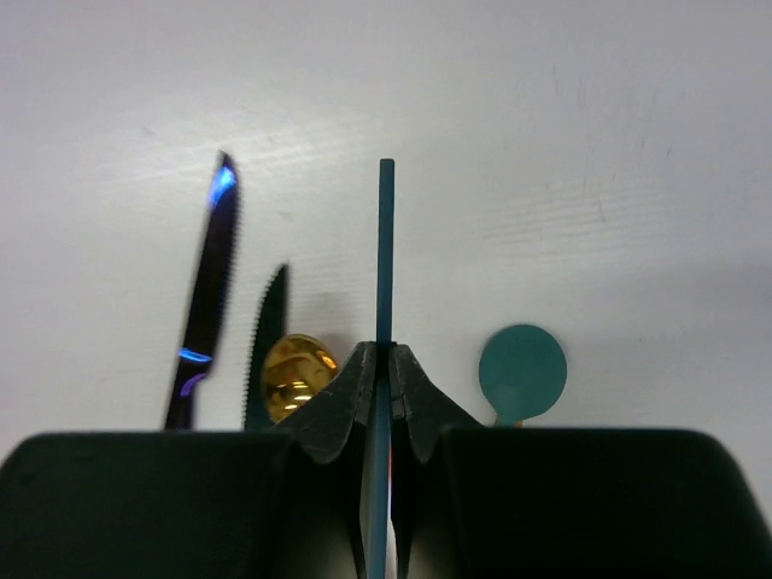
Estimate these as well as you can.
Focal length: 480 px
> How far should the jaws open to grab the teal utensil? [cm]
4.4 centimeters.
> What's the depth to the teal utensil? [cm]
23.4 centimeters.
